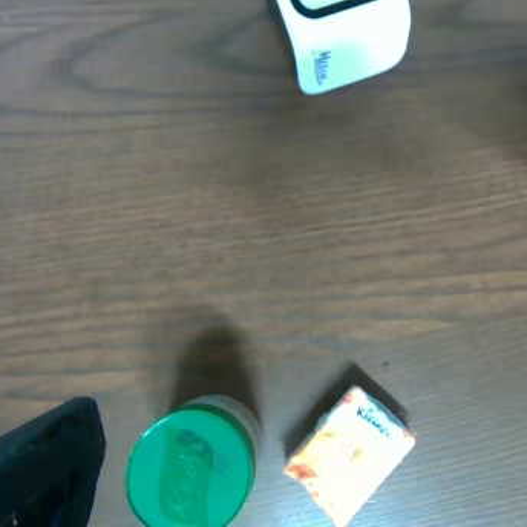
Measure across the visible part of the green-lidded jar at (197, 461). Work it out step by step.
Real size: about 6.5 cm
Edge pixels: (129, 461), (256, 461)
Apparent size = 256 - 129 = 127 px
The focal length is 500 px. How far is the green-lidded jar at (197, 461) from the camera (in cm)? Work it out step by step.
Depth = focal length * real size / apparent size = 500 * 6.5 / 127 = 25.6 cm
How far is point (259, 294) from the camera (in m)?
0.36
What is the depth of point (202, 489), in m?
0.26
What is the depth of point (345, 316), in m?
0.36
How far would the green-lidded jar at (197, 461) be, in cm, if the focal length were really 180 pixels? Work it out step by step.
Depth = focal length * real size / apparent size = 180 * 6.5 / 127 = 9.2 cm
